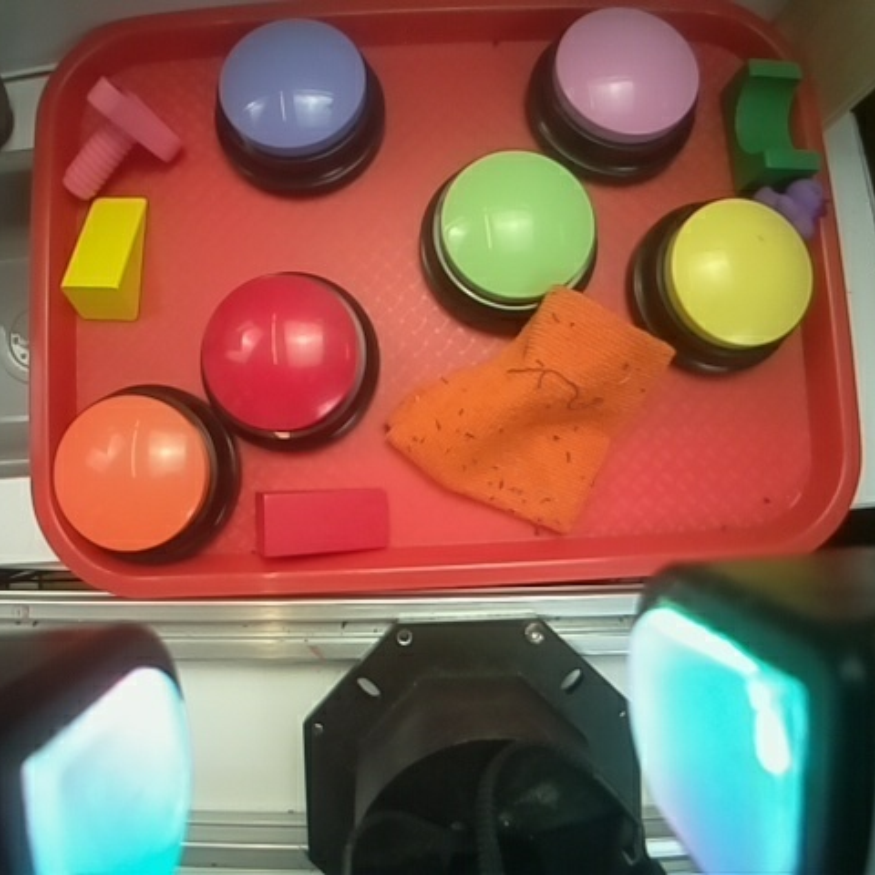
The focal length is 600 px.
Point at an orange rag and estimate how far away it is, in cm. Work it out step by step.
Position in the image: (535, 409)
Edge pixels: (466, 497), (588, 298)
Size in pixels = sqrt((588 - 466)^2 + (497 - 298)^2) = 233 px
Actual size: about 10.7 cm
Depth = focal length * actual size / size in pixels = 600 * 10.7 / 233 = 27.6 cm
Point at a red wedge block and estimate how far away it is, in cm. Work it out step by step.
Position in the image: (325, 522)
Edge pixels: (258, 525), (387, 520)
Size in pixels = sqrt((387 - 258)^2 + (525 - 520)^2) = 129 px
Actual size: about 6.2 cm
Depth = focal length * actual size / size in pixels = 600 * 6.2 / 129 = 28.8 cm
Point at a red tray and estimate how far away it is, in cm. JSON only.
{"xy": [808, 483], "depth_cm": 29.8}
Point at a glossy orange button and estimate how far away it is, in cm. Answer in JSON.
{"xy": [133, 473], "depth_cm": 26.9}
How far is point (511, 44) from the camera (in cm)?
31.8
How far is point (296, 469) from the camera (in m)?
0.302
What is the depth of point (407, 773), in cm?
20.7
